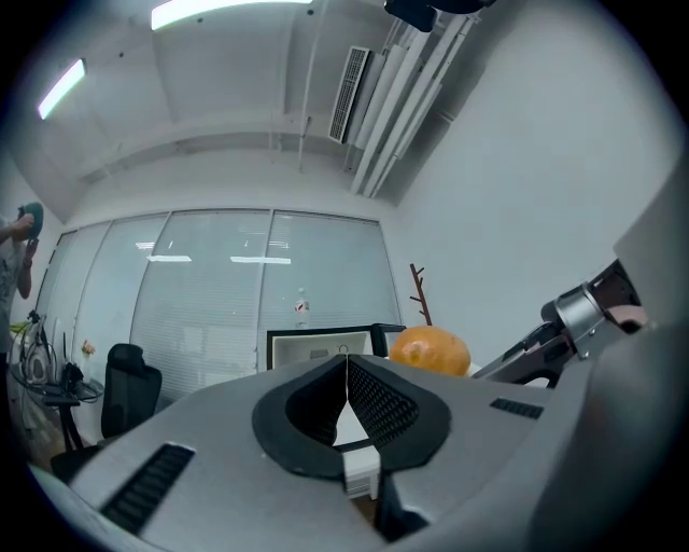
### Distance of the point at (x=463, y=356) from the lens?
Roughly 14.3 centimeters from the viewpoint.

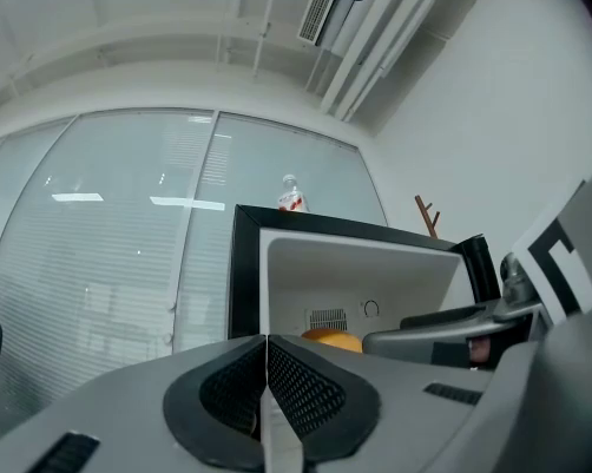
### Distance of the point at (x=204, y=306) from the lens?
Roughly 50.0 centimeters from the viewpoint.

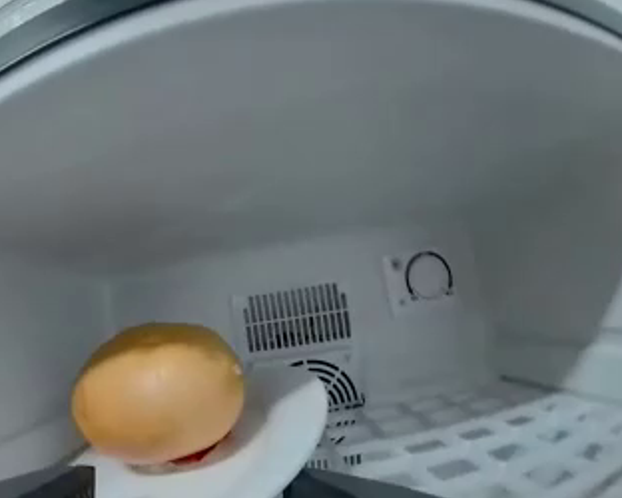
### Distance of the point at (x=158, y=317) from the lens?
Roughly 22.9 centimeters from the viewpoint.

